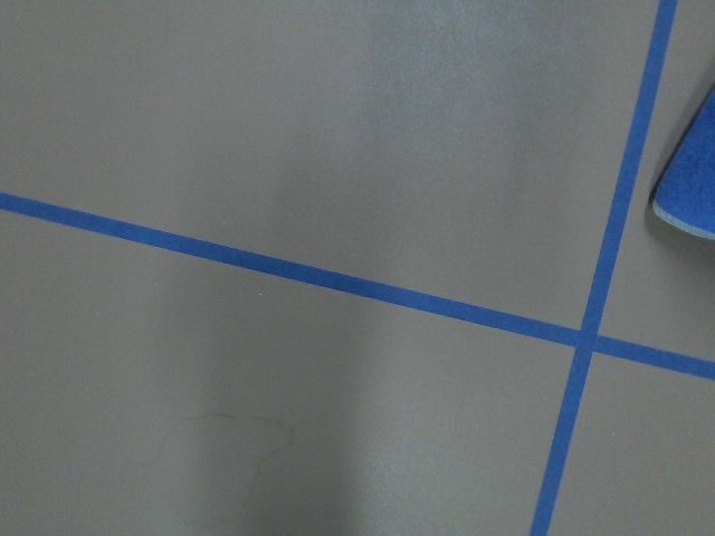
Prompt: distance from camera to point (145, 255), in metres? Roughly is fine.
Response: 0.31 metres

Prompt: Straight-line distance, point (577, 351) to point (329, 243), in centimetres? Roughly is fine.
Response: 16 centimetres

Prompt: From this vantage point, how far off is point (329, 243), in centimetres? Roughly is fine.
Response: 31 centimetres

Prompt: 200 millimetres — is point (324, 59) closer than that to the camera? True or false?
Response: false

